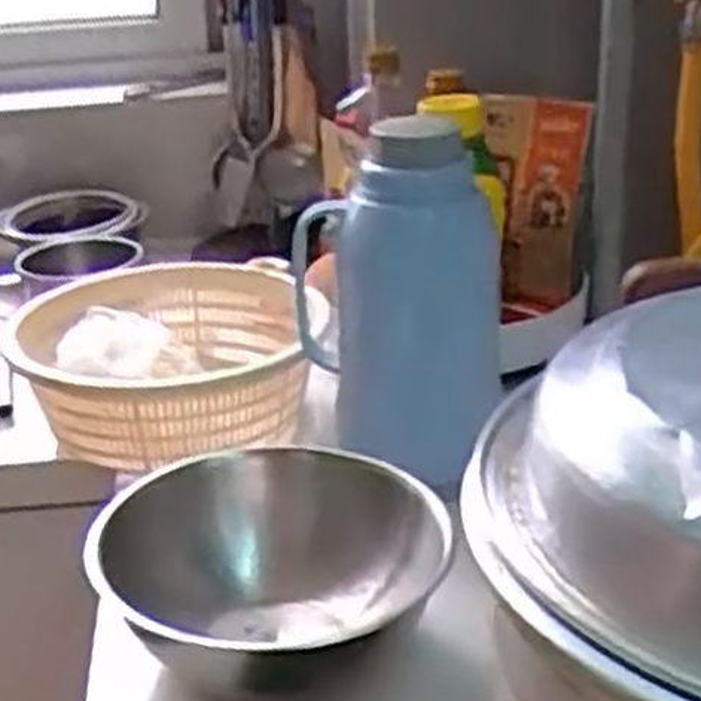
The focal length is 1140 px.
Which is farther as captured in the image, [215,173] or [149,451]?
[215,173]

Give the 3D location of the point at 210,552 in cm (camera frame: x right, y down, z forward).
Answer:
(-9.3, 13.5, 75.0)

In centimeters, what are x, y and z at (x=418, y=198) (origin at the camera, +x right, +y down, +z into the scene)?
(4.9, -10.8, 82.6)

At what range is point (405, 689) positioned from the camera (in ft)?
2.071

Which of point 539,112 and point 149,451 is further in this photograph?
point 539,112

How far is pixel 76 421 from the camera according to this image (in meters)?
0.922

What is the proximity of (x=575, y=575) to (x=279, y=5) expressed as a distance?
116.0 cm

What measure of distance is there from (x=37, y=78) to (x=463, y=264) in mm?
922

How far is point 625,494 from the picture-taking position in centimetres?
37.3

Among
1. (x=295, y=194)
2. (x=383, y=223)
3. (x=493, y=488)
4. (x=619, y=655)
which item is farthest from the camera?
(x=295, y=194)

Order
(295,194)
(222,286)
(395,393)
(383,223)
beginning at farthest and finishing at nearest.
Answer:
(295,194) > (222,286) > (395,393) > (383,223)

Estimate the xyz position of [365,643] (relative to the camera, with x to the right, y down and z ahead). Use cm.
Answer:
(0.8, 16.4, 63.3)

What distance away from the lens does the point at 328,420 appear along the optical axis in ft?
3.653

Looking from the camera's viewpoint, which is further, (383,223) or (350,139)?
(350,139)

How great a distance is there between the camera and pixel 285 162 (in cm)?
140.1

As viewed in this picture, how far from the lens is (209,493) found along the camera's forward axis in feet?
2.448

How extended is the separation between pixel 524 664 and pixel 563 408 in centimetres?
9.6

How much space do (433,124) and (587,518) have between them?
0.561 m

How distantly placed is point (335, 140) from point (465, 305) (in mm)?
279

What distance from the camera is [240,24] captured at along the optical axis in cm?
136.6

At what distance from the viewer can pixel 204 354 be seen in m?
1.123

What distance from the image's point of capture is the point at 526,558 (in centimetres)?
39.8

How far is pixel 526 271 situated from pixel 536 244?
3.4 cm
